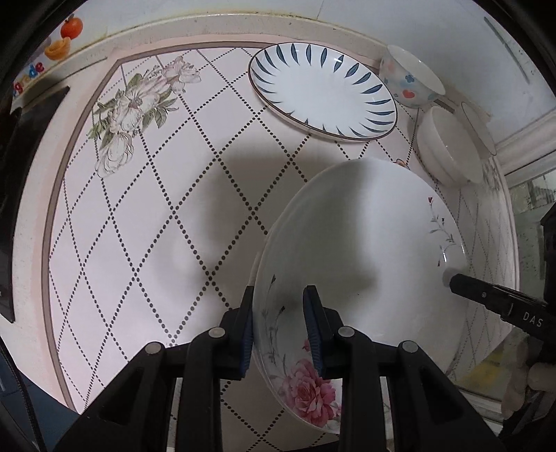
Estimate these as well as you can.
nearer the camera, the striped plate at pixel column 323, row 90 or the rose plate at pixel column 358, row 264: The rose plate
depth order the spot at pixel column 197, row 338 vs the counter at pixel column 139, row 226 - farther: The counter at pixel column 139, row 226
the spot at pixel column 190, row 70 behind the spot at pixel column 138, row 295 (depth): 1.8 inches
